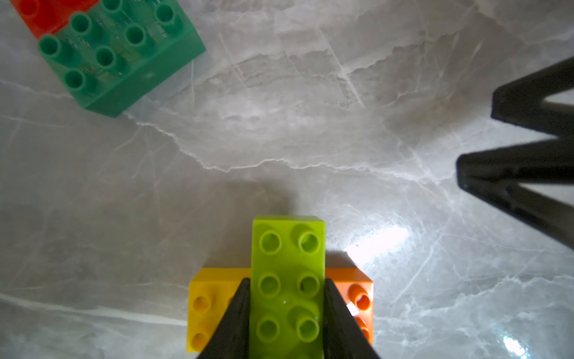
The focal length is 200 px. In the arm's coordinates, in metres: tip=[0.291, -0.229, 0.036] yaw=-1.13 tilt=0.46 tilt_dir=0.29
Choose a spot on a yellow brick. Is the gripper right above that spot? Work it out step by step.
Yellow brick: at (202, 304)
Spot straight below the gripper: (285, 291)
Offset right in the picture ≈ -0.042 m
Offset up in the picture ≈ -0.010 m
Picture right, in the arm's axes = (cos(yaw), sin(yaw)) = (cos(-1.13), sin(-1.13)) = (0.427, -0.904)
Picture up, in the arm's axes = (-sin(yaw), cos(yaw)) = (0.904, 0.427)
Move = offset right × picture right + offset up × picture up = -0.042 × (0.427, -0.904) + (-0.010) × (0.904, 0.427) = (-0.027, 0.034) m
New position = tip + move = (0.291, -0.229) + (-0.027, 0.034) = (0.264, -0.195) m
Length of the move = √((-0.027)² + 0.034²) = 0.043 m
Lined up (within 0.02 m)? 0.043 ≥ 0.02, so no
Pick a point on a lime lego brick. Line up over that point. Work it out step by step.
Lime lego brick: at (287, 249)
Spot straight below the gripper: (285, 291)
Offset right in the picture ≈ -0.001 m
Offset up in the picture ≈ 0.022 m
Picture right, in the arm's axes = (cos(yaw), sin(yaw)) = (cos(-1.13), sin(-1.13)) = (0.427, -0.904)
Picture up, in the arm's axes = (-sin(yaw), cos(yaw)) = (0.904, 0.427)
Move = offset right × picture right + offset up × picture up = -0.001 × (0.427, -0.904) + 0.022 × (0.904, 0.427) = (0.019, 0.010) m
New position = tip + move = (0.291, -0.229) + (0.019, 0.010) = (0.310, -0.219) m
Length of the move = √(0.019² + 0.010²) = 0.021 m
Lined up to begin with (within 0.02 m)? 0.021 ≥ 0.02, so no
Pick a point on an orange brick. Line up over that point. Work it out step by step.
Orange brick: at (362, 300)
Spot straight below the gripper: (285, 291)
Offset right in the picture ≈ 0.042 m
Offset up in the picture ≈ -0.012 m
Picture right, in the arm's axes = (cos(yaw), sin(yaw)) = (cos(-1.13), sin(-1.13)) = (0.427, -0.904)
Picture up, in the arm's axes = (-sin(yaw), cos(yaw)) = (0.904, 0.427)
Move = offset right × picture right + offset up × picture up = 0.042 × (0.427, -0.904) + (-0.012) × (0.904, 0.427) = (0.007, -0.043) m
New position = tip + move = (0.291, -0.229) + (0.007, -0.043) = (0.298, -0.272) m
Length of the move = √(0.007² + (-0.043)²) = 0.044 m
Lined up to begin with (within 0.02 m)? 0.044 ≥ 0.02, so no
